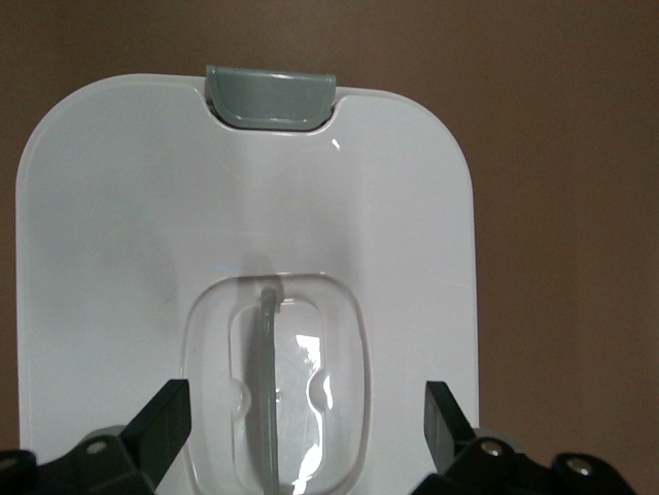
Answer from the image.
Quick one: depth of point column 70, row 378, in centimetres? 18 centimetres
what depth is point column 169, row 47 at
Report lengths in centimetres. 34 centimetres
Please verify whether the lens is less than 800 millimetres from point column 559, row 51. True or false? true
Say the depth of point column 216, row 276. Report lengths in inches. 8 inches
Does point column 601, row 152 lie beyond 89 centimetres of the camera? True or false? false
